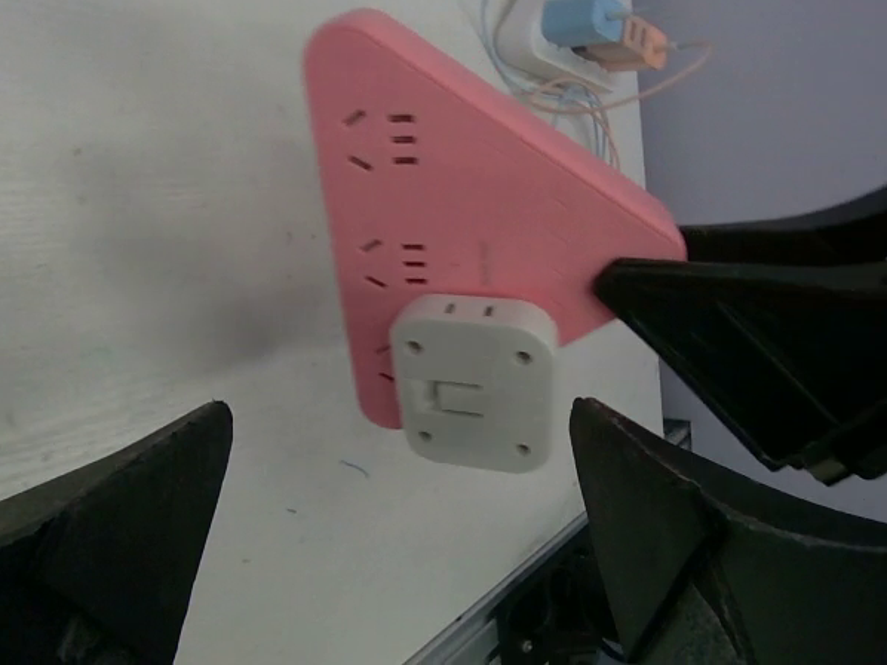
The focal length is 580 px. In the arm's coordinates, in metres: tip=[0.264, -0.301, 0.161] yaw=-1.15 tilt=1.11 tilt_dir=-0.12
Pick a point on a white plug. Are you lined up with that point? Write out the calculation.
White plug: at (475, 356)
Going straight down, the gripper lands at: (167, 377)
Gap right in the picture ≈ 0.039 m
Gap up in the picture ≈ 0.012 m
Picture right, in the arm's axes = (cos(yaw), sin(yaw)) = (cos(-1.15), sin(-1.15)) = (0.408, -0.913)
Picture up, in the arm's axes = (-sin(yaw), cos(yaw)) = (0.913, 0.408)
Move = gap right × picture right + gap up × picture up = 0.039 × (0.408, -0.913) + 0.012 × (0.913, 0.408) = (0.027, -0.031) m
New position = tip + move = (0.264, -0.301) + (0.027, -0.031) = (0.291, -0.332) m
Length of the move = √(0.027² + (-0.031)²) = 0.041 m
Lined up (within 0.02 m)? 0.041 ≥ 0.02, so no
